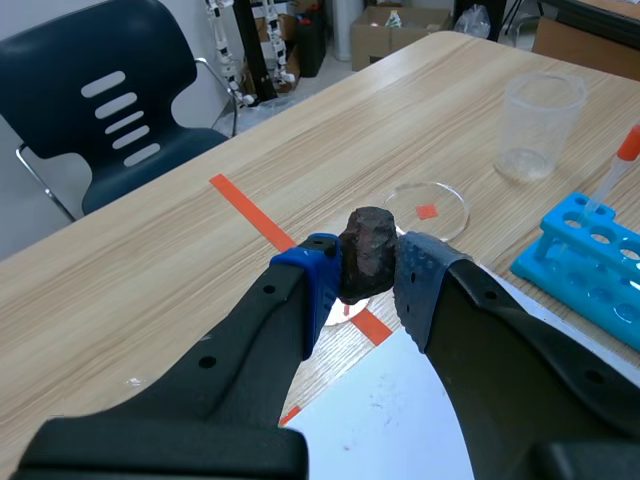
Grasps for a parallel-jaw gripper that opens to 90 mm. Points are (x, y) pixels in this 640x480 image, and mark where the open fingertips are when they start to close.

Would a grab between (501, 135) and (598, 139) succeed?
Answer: No

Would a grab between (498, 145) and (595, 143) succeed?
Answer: No

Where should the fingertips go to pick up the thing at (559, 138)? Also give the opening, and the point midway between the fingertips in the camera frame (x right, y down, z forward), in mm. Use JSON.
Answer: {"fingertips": [[493, 108], [585, 122]], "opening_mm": 90, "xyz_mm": [226, -140, 412]}

